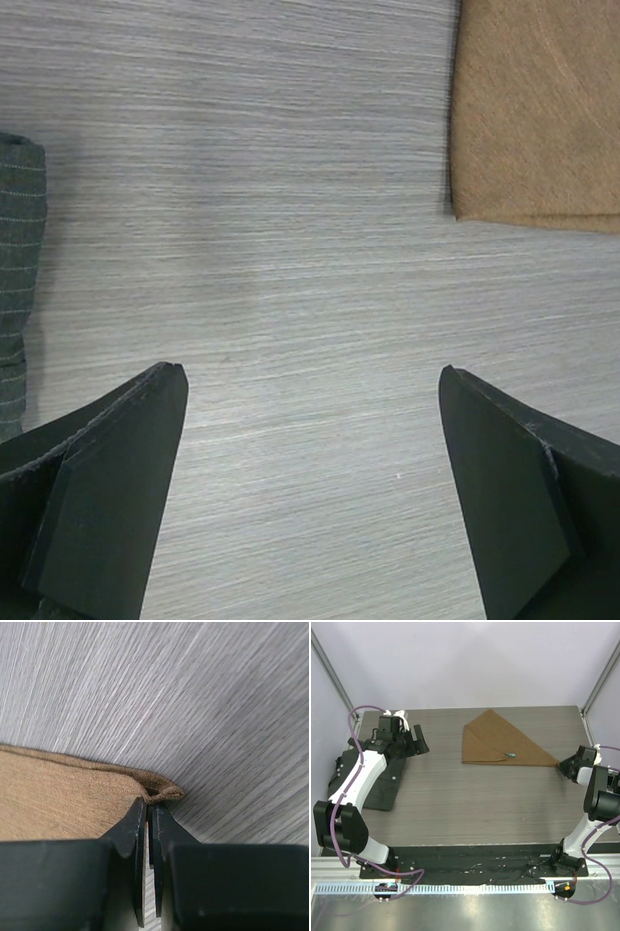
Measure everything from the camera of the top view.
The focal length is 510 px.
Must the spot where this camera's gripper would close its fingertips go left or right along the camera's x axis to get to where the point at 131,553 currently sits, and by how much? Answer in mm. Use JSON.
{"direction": "left", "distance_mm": 38}

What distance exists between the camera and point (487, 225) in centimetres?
36.5

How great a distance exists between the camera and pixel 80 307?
0.284 m

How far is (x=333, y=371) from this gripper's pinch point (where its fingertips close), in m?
0.192

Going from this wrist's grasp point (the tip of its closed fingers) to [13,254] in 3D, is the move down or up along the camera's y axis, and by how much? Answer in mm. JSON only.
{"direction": "up", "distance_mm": 44}

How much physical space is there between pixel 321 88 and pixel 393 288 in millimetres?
136

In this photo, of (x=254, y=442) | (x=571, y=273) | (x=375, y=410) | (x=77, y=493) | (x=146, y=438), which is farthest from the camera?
(x=571, y=273)

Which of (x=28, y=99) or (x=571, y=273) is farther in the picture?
(x=571, y=273)

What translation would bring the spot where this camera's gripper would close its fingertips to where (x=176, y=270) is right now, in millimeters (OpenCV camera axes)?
(-78, -42, 149)

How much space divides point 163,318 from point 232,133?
0.378 feet

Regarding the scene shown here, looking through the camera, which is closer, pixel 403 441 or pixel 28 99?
pixel 28 99

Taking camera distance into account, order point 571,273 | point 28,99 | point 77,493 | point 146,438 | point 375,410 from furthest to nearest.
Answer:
1. point 571,273
2. point 375,410
3. point 28,99
4. point 146,438
5. point 77,493

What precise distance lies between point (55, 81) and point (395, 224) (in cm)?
21.4

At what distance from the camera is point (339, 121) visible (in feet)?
1.044

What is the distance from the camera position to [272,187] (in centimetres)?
31.0

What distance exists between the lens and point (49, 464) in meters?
0.076

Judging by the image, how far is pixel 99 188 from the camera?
279 mm

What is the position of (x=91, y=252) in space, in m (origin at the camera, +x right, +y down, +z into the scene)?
(-0.121, -0.032, 0.282)

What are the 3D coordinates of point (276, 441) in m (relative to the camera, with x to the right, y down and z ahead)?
(-0.021, 0.086, 0.332)

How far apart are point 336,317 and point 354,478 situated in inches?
4.58

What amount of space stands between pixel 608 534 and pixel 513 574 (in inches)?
1.46

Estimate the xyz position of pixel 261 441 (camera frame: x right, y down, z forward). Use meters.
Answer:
(-0.031, 0.085, 0.329)

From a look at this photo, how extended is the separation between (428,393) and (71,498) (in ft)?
1.024

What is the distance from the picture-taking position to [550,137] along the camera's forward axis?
14.34 inches

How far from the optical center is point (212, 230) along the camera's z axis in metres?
0.302

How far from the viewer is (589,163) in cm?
37.5

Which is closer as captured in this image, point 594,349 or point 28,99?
point 28,99
